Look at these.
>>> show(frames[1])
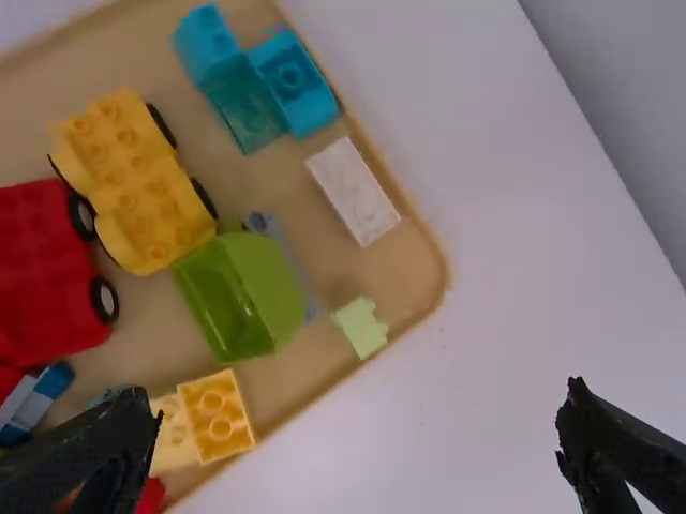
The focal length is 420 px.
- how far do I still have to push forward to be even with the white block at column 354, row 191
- 19.1 cm
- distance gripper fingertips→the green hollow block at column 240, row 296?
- 13.3 cm
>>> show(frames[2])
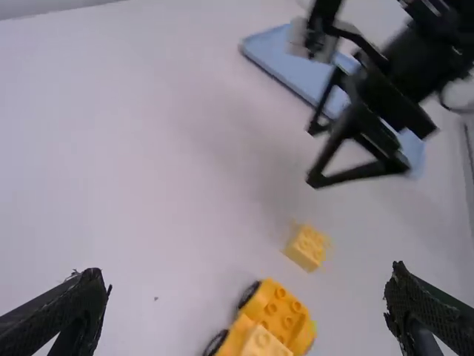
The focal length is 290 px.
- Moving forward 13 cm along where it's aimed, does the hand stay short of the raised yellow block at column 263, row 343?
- no
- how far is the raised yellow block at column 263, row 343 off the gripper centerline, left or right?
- right: 1.3 cm
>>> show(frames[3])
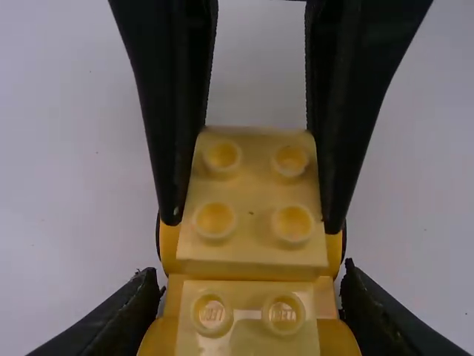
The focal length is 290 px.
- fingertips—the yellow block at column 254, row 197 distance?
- 3.9 cm
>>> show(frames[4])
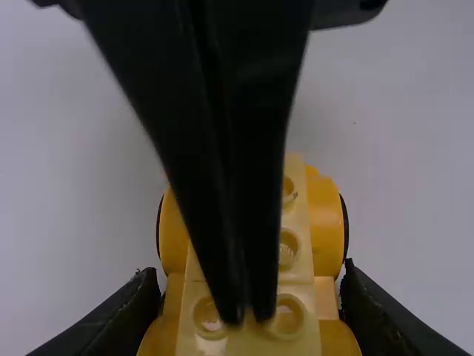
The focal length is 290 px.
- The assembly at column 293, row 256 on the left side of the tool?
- no
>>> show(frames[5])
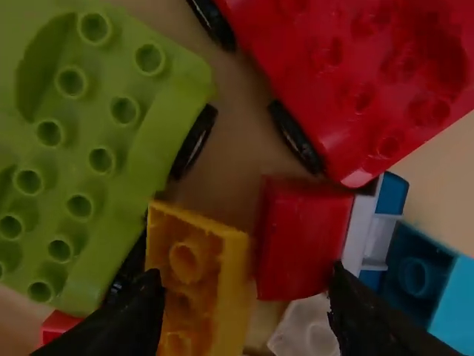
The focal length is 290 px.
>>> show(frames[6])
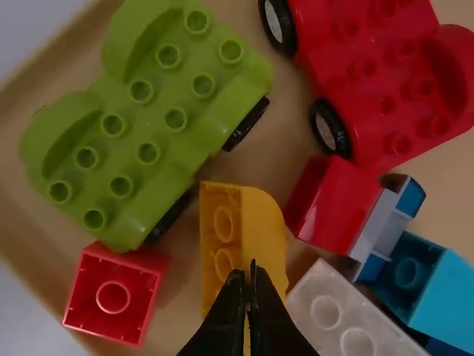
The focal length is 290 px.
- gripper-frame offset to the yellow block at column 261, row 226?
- right: 0.5 cm, up: 1.6 cm and forward: 1.1 cm
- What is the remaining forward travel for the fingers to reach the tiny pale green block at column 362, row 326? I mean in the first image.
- 13.6 cm
